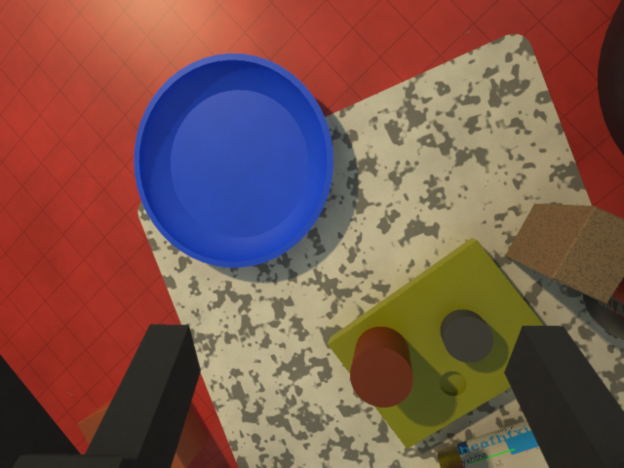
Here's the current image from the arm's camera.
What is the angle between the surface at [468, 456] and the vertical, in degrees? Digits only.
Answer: 17
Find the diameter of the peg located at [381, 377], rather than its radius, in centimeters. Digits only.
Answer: 3.8
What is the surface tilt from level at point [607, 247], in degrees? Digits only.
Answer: 0
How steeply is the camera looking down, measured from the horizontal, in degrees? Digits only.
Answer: 78
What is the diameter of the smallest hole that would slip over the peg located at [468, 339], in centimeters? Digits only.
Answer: 3.0
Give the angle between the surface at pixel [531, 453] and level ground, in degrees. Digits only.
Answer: 49
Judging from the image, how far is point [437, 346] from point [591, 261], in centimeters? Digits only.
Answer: 11.5
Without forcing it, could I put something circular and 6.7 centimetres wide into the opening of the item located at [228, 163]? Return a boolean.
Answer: true
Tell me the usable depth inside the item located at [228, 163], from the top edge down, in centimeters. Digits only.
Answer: 1.6
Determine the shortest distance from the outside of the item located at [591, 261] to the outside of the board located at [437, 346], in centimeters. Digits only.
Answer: 1.0
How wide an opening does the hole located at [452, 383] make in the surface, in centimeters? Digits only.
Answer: 1.8
